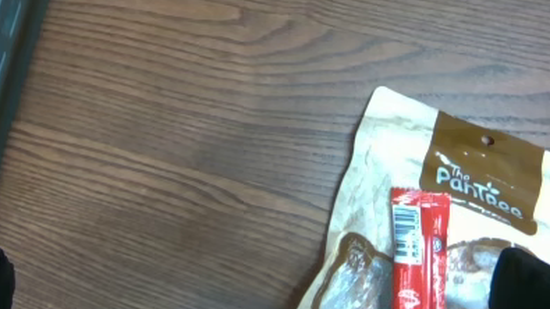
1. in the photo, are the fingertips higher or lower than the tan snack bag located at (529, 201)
The fingertips are lower in the photo.
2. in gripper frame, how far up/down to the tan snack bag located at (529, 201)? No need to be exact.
It's 4in down.
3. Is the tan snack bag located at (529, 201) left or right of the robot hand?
That's right.
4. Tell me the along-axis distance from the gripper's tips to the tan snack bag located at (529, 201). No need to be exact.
6in forward.
